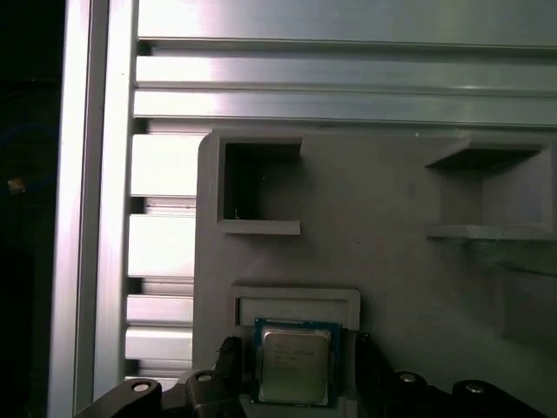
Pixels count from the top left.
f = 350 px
Prompt: What's the depth to the cpu at (296, 364)? Report lengths in millimeters. Answer in a sentence.
Response: Judging by eye, the cpu at (296, 364) is 148 millimeters from the camera.

Prompt: dist pixel (97, 72) to the cpu at (296, 364)? Report lengths in millimeters. Answer in a sentence.
Response: The Euclidean distance from pixel (97, 72) to the cpu at (296, 364) measures 173 millimeters.

Prompt: Is pixel (97, 72) farther from the camera than pixel (513, 175), or is it the other way around? Answer in a sentence.
Response: Between pixel (97, 72) and pixel (513, 175), the more distant from the lens is pixel (97, 72).

